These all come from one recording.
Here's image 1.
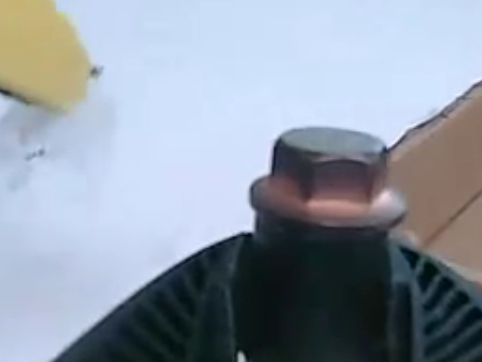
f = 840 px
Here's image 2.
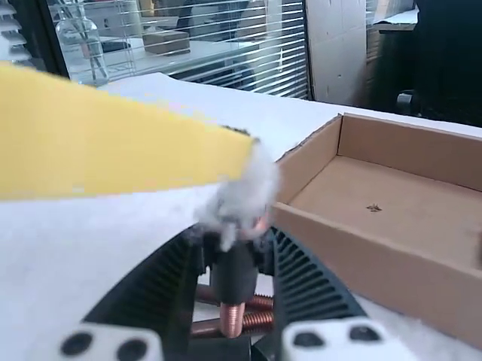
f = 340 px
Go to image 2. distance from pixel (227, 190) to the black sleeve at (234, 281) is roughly 3.5 cm
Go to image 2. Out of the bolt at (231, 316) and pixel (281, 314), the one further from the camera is the bolt at (231, 316).
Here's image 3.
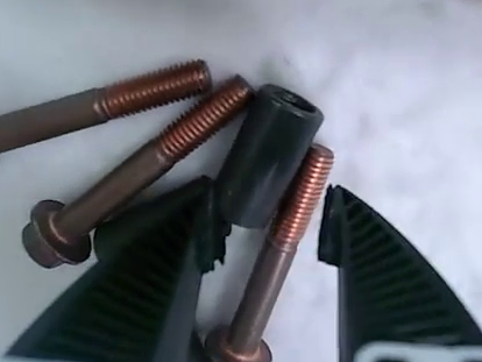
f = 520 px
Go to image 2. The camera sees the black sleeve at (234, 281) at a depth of 12.3 cm.
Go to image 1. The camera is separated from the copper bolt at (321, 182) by 11.4 cm.
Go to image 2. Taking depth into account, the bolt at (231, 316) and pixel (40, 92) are 10.5 cm apart.
